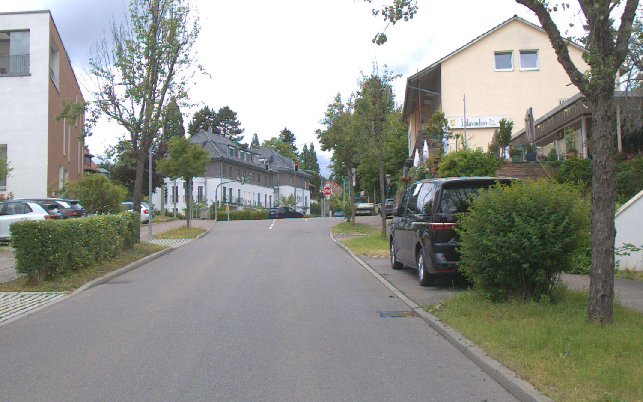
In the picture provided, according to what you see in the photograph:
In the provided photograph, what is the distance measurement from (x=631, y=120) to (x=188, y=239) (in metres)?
17.6

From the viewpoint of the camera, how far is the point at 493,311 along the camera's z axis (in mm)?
8403

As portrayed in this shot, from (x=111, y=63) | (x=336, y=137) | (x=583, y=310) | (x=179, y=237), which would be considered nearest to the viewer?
(x=583, y=310)

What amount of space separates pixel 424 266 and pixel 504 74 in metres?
30.1

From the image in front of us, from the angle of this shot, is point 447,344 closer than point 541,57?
Yes

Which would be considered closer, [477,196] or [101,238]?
[477,196]

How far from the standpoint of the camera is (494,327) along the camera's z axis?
25.1 ft

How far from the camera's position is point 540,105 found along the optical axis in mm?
39718

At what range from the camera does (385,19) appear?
930cm

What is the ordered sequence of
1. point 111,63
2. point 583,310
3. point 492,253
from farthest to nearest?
point 111,63 → point 492,253 → point 583,310

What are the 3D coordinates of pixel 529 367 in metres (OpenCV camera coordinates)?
(1.78, 1.36, 6.00)

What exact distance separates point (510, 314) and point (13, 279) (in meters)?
10.8

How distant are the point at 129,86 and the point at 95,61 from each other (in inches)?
65.6

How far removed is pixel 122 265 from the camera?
17.2 meters

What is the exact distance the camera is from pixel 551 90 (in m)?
40.1

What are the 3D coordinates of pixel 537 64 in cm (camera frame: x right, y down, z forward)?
(1246, -751, 4033)

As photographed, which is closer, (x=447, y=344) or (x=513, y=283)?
(x=447, y=344)

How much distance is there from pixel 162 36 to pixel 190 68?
134cm

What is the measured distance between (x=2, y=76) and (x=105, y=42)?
2188 cm

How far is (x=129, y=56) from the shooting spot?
2212 cm

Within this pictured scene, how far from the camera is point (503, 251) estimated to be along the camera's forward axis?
29.0 ft

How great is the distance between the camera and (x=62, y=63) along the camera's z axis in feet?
141

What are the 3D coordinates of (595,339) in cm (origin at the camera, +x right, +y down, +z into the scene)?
(252, 121, 645)
